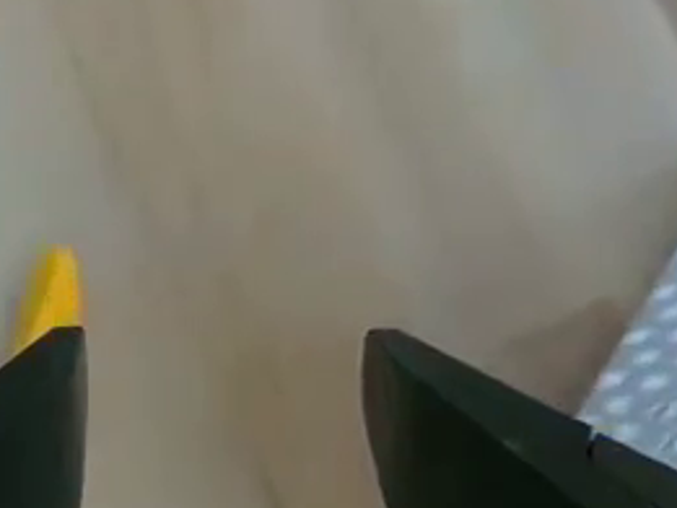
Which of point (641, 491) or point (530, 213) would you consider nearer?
point (641, 491)

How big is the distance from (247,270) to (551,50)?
87mm

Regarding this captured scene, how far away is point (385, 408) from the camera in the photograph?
104 millimetres

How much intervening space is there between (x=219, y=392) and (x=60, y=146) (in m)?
0.065

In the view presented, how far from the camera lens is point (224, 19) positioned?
0.626 ft

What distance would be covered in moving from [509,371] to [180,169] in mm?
86

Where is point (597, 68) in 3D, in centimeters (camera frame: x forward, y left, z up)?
(20.9, -5.9, 4.3)

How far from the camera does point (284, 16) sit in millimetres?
194

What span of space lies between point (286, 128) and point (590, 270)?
0.076m

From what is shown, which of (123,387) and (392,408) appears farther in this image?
(123,387)

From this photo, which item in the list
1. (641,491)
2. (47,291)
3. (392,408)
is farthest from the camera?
(47,291)

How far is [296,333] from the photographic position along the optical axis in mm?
190

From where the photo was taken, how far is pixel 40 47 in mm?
181

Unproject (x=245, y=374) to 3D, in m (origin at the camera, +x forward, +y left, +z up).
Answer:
(0.187, 0.021, -0.026)

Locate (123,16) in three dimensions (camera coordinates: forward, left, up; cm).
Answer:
(18.6, 4.9, 5.4)

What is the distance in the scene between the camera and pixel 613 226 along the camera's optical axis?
0.207m

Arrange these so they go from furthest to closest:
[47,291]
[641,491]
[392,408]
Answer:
[47,291] > [392,408] > [641,491]

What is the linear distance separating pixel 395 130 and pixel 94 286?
7.7cm

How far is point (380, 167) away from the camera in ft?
0.645

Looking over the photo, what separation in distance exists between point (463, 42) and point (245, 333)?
8.4cm

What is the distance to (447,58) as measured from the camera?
0.661 feet

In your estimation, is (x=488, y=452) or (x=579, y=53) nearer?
(x=488, y=452)

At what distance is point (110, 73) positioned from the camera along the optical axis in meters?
0.185
